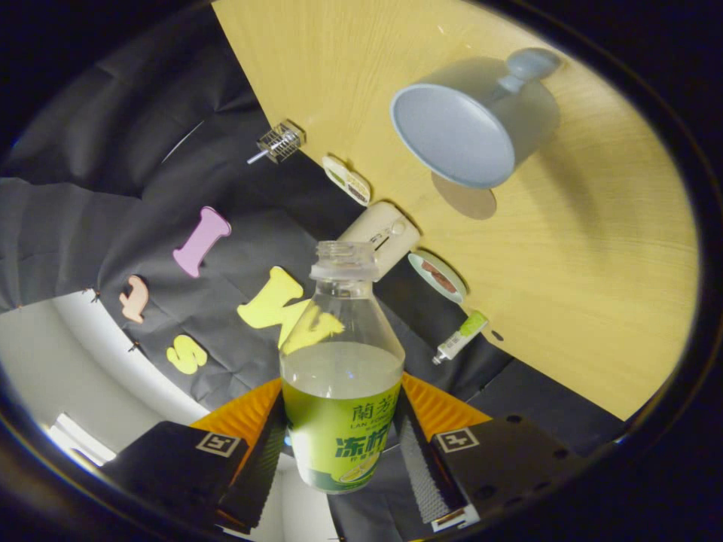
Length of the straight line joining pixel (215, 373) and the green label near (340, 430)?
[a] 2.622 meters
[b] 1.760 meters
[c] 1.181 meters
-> c
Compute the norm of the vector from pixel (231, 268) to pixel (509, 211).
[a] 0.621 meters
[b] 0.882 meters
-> b
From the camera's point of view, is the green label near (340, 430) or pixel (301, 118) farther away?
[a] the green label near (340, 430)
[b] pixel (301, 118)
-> b
